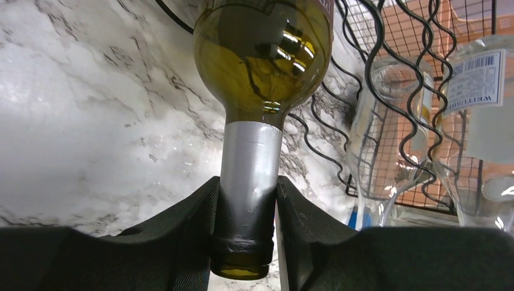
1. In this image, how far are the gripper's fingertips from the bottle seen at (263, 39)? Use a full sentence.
Right now, the bottle seen at (263, 39) is 0.076 m from the gripper tips.
